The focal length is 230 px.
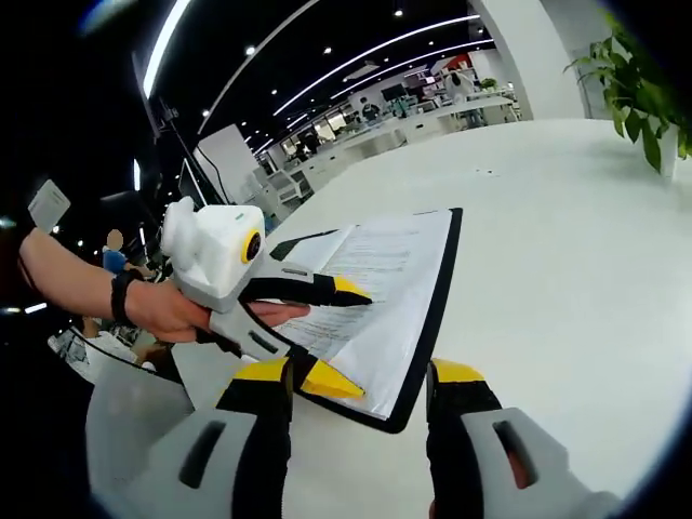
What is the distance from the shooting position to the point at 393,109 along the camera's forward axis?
4.787m

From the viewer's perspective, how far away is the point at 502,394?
0.389 ft

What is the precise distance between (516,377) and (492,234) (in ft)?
0.609

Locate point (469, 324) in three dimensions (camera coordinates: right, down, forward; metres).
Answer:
(0.101, 0.053, 0.179)

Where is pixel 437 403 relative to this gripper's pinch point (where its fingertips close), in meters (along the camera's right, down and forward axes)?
(0.027, -0.010, -0.056)

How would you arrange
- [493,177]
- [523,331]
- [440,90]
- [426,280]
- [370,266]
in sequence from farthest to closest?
[440,90]
[493,177]
[370,266]
[426,280]
[523,331]

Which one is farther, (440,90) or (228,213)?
(440,90)

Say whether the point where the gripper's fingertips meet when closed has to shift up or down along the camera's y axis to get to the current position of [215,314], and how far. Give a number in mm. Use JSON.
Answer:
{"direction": "up", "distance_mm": 24}

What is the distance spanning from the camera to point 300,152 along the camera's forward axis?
189.93 inches

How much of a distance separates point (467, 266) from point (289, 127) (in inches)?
236.45

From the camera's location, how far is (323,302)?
237mm

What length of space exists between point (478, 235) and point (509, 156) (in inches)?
13.02

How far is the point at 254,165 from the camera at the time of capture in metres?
4.161

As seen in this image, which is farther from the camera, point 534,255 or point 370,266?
point 370,266

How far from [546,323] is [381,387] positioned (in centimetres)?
14.9

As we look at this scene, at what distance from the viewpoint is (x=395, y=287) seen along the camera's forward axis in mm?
252

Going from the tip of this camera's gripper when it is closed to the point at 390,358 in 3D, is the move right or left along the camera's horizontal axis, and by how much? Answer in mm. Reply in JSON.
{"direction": "right", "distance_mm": 26}

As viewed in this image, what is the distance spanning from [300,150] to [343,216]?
5.151m

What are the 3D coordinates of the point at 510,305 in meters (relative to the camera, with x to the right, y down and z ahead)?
(0.141, 0.037, 0.169)

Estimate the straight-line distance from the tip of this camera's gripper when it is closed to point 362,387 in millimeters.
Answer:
58

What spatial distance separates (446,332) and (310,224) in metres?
0.511

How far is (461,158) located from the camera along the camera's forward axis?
51.3 centimetres

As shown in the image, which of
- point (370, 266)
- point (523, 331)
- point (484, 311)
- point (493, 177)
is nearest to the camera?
point (523, 331)

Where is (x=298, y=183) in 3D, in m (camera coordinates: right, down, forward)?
(-0.813, -1.191, 3.123)

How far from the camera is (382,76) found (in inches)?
178.76

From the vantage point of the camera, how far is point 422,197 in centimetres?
42.4

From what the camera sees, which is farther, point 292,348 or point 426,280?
point 426,280
